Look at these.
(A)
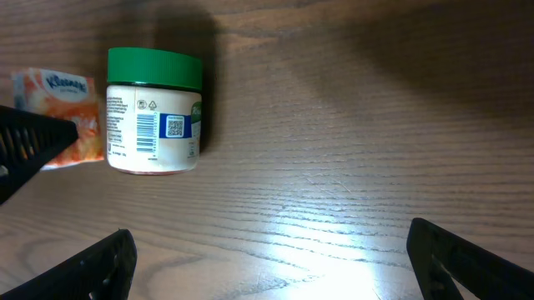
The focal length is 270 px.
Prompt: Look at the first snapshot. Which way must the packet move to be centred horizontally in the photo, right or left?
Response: right

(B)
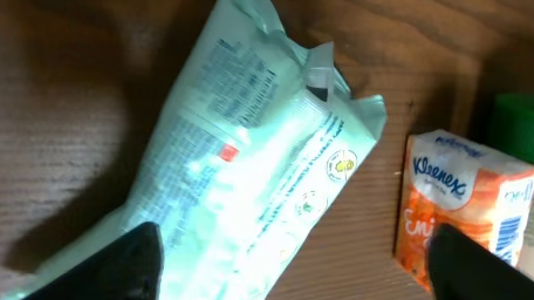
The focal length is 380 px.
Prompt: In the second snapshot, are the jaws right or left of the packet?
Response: left

